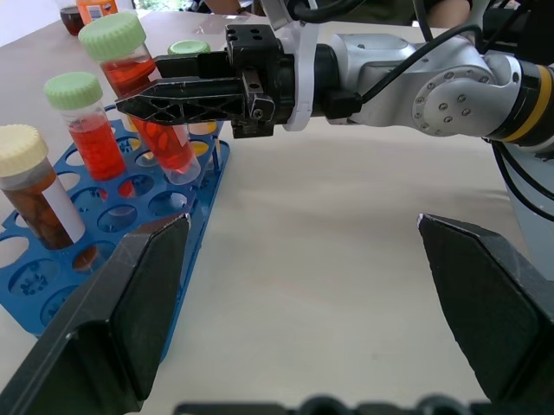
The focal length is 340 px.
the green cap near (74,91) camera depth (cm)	21
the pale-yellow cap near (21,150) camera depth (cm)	18
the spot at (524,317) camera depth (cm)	6
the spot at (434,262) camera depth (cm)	10
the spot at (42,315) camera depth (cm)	19
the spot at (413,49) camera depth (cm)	23
